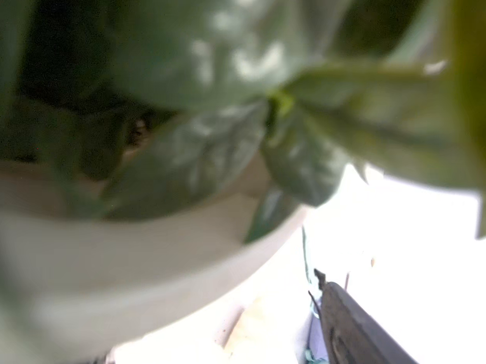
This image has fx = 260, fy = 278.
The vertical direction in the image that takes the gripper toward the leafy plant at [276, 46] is up.
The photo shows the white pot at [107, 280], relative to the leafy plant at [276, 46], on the left.
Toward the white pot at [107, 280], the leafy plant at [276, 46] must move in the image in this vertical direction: down.
